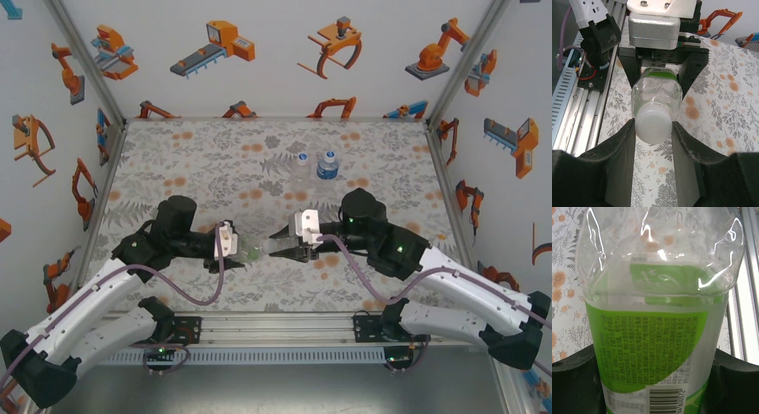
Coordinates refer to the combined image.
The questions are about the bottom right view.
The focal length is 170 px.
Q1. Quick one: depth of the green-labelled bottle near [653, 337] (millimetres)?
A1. Maybe 56 millimetres.

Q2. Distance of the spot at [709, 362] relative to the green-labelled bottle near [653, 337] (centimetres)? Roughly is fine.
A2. Close to 3 centimetres.

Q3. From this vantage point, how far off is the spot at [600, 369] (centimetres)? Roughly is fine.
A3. The spot at [600, 369] sits about 8 centimetres away.

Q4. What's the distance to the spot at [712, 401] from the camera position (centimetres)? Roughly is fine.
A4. I'd say 8 centimetres.

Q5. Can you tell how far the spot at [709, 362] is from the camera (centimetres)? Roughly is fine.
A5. 8 centimetres from the camera.

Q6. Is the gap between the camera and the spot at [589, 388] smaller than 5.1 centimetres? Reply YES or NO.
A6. NO

